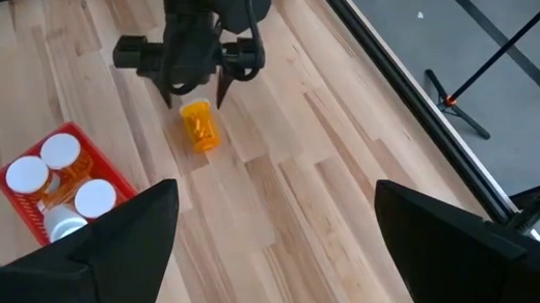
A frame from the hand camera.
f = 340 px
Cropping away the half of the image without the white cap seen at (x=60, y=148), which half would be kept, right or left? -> Left
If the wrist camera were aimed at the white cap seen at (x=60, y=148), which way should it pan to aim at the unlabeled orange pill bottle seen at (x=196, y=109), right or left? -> Right
